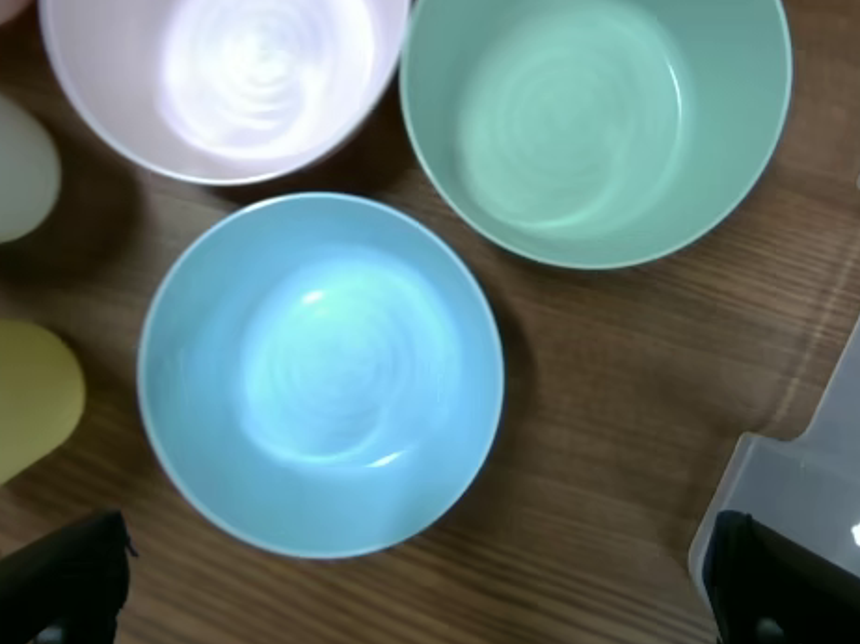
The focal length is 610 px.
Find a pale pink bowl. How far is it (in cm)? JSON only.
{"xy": [226, 82], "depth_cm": 23.8}
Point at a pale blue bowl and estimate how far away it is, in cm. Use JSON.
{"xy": [321, 375], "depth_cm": 24.3}
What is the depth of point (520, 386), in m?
0.239
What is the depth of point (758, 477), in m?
0.234
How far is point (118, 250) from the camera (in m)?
0.245
